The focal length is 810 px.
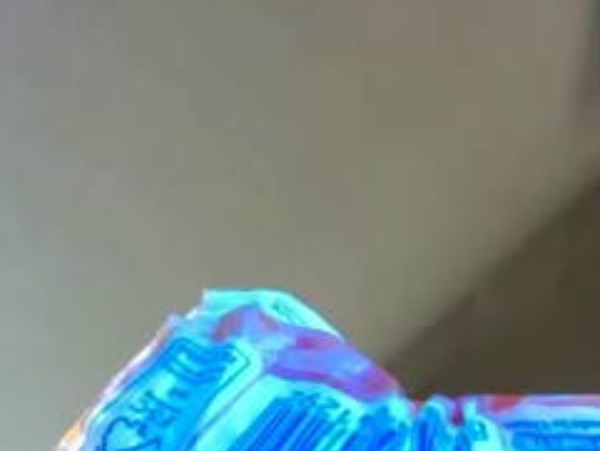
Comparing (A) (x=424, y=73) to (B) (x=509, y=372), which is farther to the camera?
(B) (x=509, y=372)

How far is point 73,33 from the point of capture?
0.215 metres

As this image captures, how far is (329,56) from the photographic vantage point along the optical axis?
30.1cm

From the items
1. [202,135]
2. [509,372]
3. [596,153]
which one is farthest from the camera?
[509,372]

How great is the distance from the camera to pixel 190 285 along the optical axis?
0.379m

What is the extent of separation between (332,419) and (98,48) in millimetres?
175

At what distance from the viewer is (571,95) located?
1.718 feet

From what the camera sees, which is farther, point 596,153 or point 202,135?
point 596,153

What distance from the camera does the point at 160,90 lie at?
10.10 inches

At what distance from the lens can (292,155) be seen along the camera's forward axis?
1.135 feet

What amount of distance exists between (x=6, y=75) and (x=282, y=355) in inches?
6.20

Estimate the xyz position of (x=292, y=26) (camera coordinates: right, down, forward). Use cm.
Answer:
(-0.1, -6.5, 27.1)

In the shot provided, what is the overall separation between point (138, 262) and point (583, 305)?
0.606 meters

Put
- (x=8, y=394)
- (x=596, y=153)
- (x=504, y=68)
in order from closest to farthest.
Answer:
1. (x=8, y=394)
2. (x=504, y=68)
3. (x=596, y=153)

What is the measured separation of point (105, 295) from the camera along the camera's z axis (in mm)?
338

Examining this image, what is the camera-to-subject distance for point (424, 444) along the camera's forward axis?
6.8cm

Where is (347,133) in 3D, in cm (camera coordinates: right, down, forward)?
(2.2, -4.1, 36.3)

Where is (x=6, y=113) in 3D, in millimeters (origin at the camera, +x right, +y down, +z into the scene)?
(-74, -29, 223)

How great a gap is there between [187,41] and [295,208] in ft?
0.509

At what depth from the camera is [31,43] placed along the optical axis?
8.21 inches

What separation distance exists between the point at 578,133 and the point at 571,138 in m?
0.014

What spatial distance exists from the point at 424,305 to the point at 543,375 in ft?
0.696

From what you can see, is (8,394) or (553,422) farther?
(8,394)
